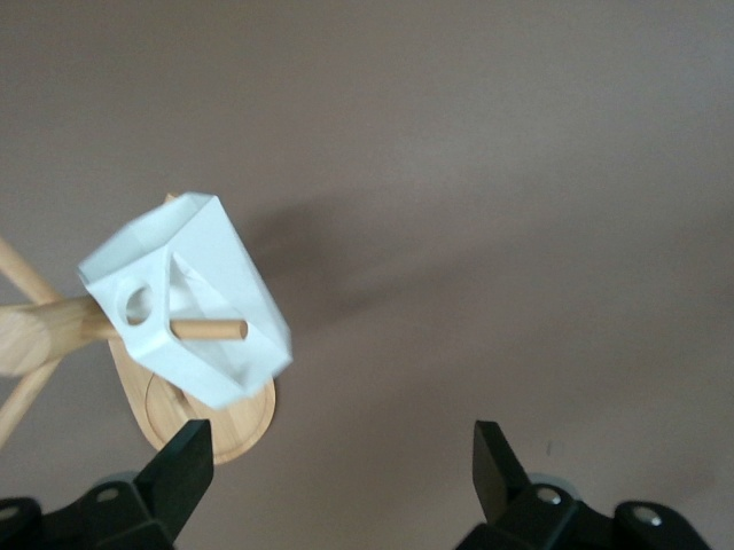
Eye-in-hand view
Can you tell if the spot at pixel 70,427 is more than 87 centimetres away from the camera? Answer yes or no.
no
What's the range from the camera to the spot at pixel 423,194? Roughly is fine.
51 centimetres
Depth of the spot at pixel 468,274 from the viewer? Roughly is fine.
53 centimetres
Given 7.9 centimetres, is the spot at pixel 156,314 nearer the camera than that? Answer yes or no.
no
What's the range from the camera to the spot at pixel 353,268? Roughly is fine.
50 centimetres
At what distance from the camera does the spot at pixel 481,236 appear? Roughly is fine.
53 centimetres
